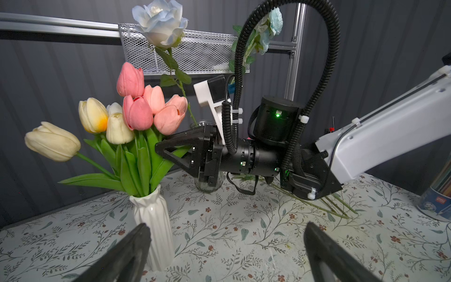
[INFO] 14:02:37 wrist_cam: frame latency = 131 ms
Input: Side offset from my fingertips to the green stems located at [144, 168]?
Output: Something like 124mm to the left.
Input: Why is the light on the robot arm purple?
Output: The light on the robot arm is actually green, not purple.
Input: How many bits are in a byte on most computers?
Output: Eight bits
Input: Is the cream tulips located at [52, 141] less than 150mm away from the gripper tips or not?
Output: no
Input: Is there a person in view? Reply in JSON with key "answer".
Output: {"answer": "no"}
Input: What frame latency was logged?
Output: The logged frame latency was 131 ms.
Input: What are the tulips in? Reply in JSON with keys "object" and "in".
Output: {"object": "tulips", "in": "white vase"}
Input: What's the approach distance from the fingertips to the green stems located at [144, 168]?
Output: 136mm.
